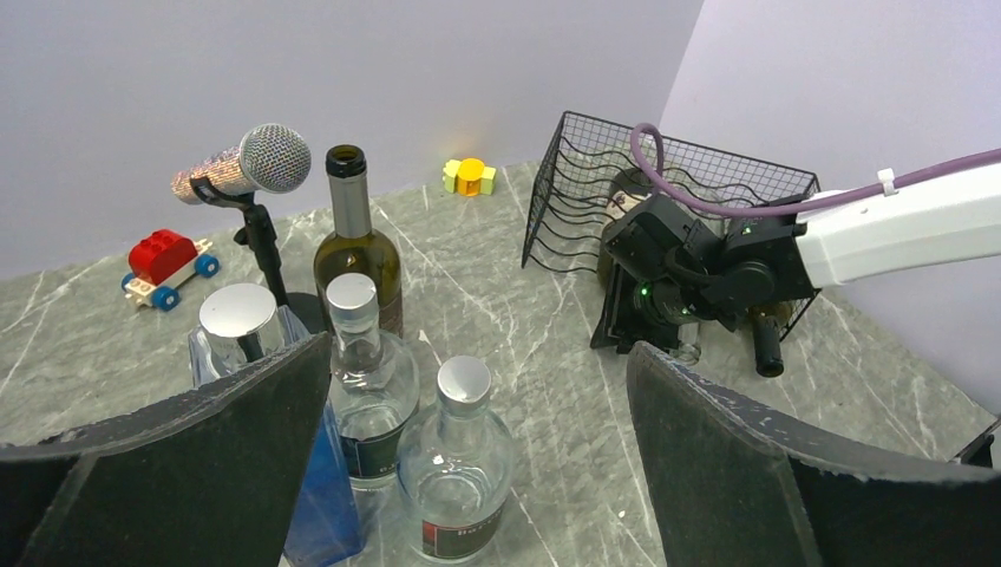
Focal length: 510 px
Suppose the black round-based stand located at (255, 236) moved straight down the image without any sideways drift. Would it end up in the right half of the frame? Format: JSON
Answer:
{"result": "no"}
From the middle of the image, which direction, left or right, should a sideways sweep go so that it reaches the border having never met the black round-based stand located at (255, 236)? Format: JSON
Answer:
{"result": "right"}
